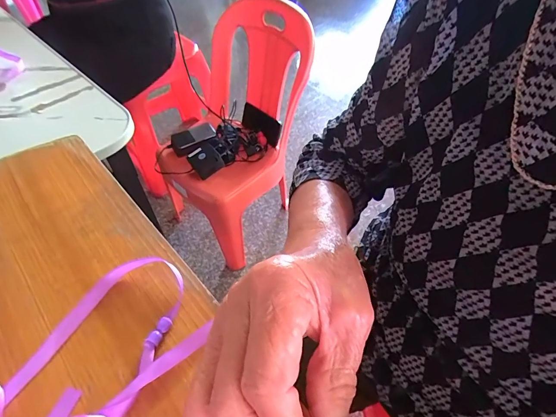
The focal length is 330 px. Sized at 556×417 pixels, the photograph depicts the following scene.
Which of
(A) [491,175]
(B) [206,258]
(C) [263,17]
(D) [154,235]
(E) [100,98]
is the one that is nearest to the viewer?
(A) [491,175]

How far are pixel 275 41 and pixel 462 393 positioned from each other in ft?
2.98

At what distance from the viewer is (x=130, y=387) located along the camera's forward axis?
0.641 ft

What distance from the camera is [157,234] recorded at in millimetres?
282

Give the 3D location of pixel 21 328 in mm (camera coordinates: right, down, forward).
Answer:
(-175, 82, 223)

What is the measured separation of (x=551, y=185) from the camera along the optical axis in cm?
16.5

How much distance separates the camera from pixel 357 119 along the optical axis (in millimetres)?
285

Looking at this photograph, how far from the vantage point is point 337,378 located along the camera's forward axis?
0.14 meters

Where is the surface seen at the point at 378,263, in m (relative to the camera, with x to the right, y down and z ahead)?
(0.105, 0.058, 0.341)

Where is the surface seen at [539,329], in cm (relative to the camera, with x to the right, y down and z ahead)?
(15.7, 7.2, 19.5)

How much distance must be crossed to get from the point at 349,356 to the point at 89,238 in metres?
0.23

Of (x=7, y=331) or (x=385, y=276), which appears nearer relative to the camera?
(x=7, y=331)

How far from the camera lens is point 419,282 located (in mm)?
260

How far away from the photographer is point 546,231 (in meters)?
0.18

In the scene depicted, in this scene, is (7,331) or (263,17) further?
(263,17)

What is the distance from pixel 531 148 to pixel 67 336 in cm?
30.1

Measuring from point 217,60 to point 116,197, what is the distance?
2.648 feet

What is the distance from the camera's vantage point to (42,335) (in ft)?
0.73

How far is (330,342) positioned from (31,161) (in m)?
0.35

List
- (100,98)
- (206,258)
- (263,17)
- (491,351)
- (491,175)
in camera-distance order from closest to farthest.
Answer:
1. (491,175)
2. (491,351)
3. (100,98)
4. (263,17)
5. (206,258)

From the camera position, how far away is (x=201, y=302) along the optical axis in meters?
0.24

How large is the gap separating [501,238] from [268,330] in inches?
6.53

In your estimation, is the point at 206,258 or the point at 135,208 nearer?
the point at 135,208
